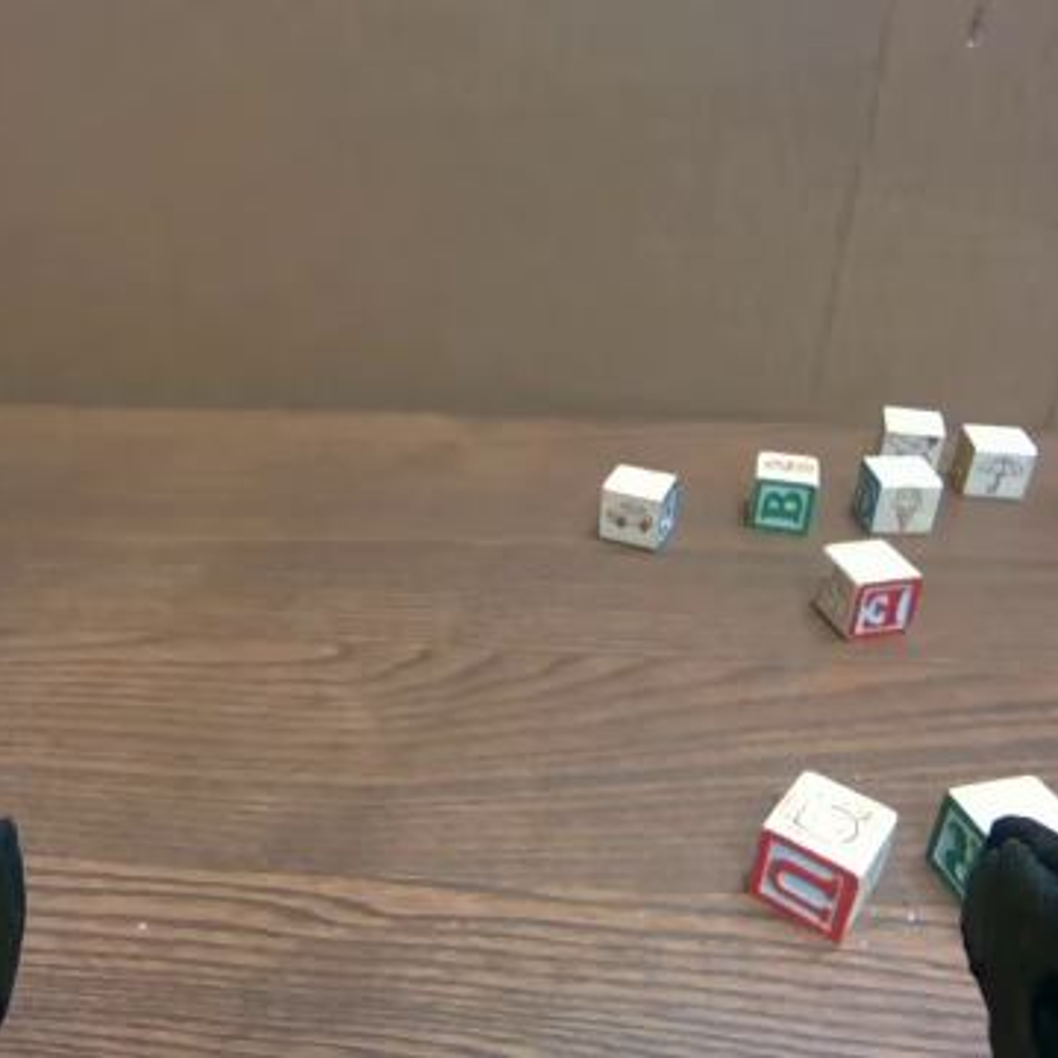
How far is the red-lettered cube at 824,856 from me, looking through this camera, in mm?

270 mm.

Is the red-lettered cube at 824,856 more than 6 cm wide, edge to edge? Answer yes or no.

No.

